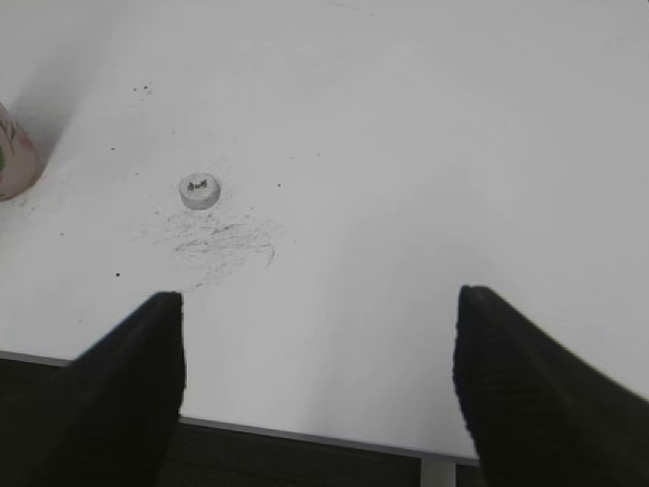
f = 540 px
<question>Does the point at x=648, y=300 lie farther from the camera than the point at x=578, y=158? Reply YES or NO.</question>
<answer>NO</answer>
<question>Does the point at x=552, y=436 lie farther from the camera than the point at x=589, y=31? Reply YES or NO.</question>
<answer>NO</answer>
<question>Does the point at x=563, y=211 lie farther from the camera than the point at x=642, y=56? Reply YES or NO.</question>
<answer>NO</answer>
<question>Would the point at x=194, y=367 be more than 88 cm from the camera in this shot? Reply YES or NO.</question>
<answer>NO</answer>
